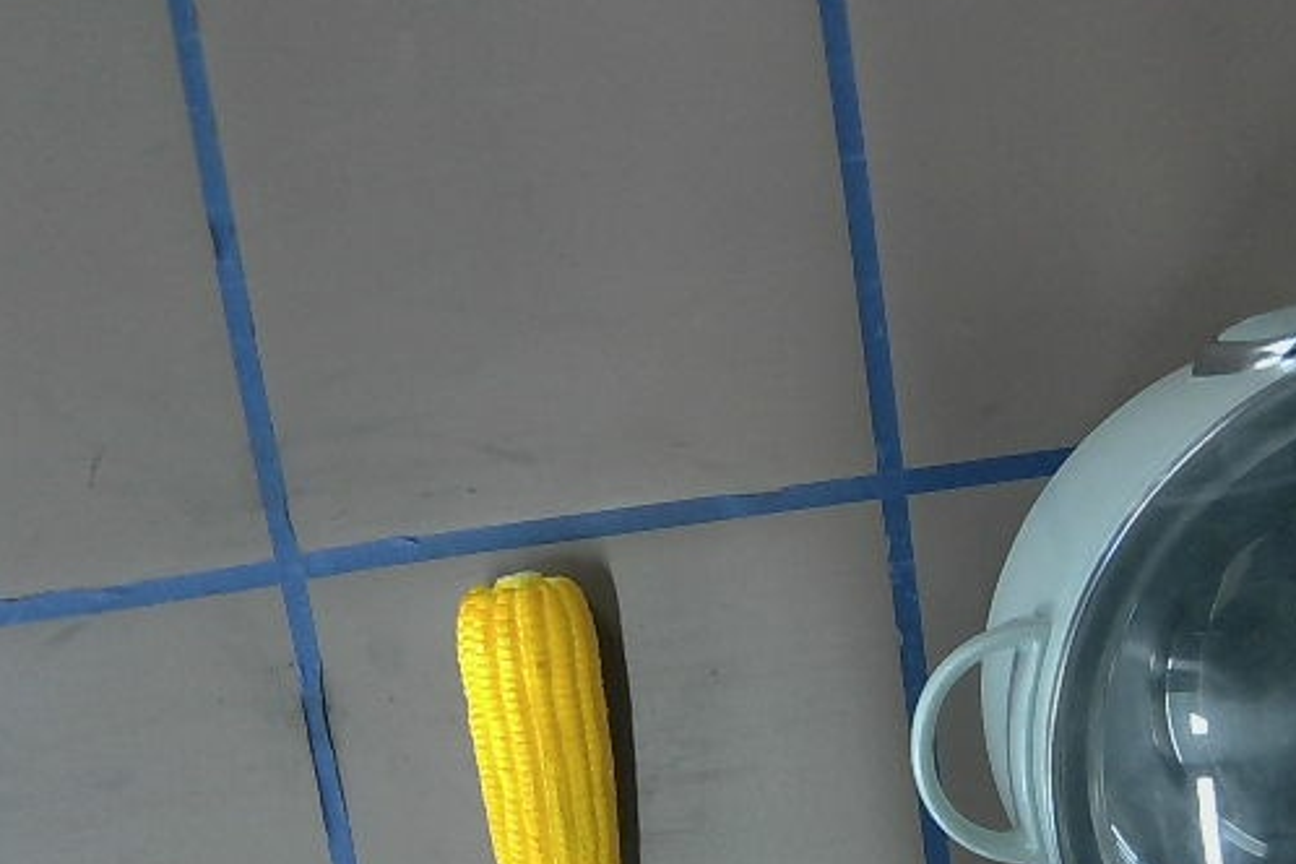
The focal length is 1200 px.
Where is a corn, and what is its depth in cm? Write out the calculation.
Location: (526, 644)
Edge pixels: (488, 815), (615, 799)
Size in the image = sqrt((615 - 488)^2 + (815 - 799)^2) = 128 px
Physical size ≈ 4.7 cm
Distance from the camera = focal length * physical size / size in the image = 1200 * 4.7 / 128 = 44.1 cm
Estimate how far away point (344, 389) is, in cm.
46.6
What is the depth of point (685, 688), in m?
0.479
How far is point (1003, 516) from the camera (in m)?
0.463
